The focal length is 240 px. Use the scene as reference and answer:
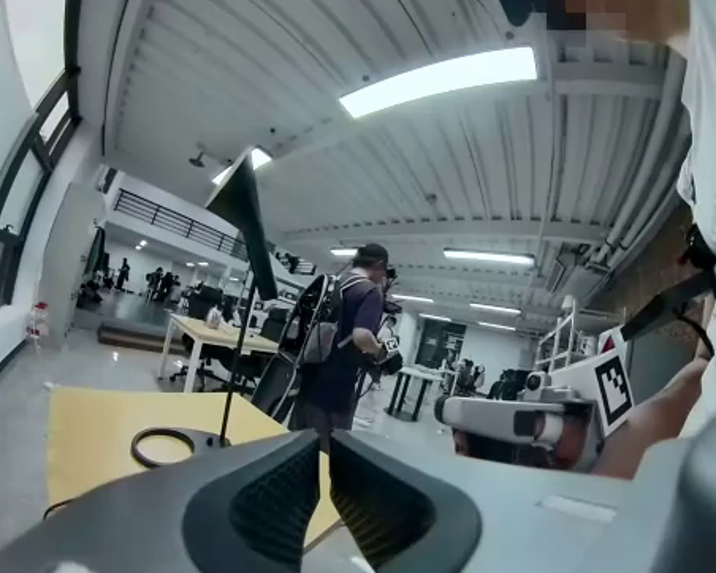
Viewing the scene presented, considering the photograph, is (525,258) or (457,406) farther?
(525,258)

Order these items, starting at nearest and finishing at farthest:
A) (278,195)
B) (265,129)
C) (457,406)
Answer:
(457,406)
(265,129)
(278,195)

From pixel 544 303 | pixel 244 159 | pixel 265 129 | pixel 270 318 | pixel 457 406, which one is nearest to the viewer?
pixel 457 406

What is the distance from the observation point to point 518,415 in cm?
16.7

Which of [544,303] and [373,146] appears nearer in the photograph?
[373,146]

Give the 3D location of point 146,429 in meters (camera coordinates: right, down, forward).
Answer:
(-0.435, 0.296, 0.327)

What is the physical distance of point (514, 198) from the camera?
94.33 inches

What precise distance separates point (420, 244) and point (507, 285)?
1.947 metres

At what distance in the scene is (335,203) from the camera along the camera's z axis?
3510 mm

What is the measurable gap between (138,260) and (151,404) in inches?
262.71

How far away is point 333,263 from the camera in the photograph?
478.8cm

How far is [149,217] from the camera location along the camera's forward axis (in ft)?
15.076

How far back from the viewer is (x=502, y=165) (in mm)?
2016

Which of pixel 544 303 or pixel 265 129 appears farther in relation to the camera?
pixel 544 303

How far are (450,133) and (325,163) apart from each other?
4.591 feet

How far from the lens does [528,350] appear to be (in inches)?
197.34

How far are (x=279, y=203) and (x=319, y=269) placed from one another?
1566mm

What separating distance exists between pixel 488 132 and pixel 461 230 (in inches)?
59.22

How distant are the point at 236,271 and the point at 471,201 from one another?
182.23 inches

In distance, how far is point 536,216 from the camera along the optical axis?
2.519 meters

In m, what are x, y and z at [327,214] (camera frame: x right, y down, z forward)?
(-0.496, -1.213, 3.924)

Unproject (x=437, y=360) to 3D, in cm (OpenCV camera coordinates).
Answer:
(196.1, 173.9, 554.9)

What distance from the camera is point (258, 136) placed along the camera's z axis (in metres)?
2.283
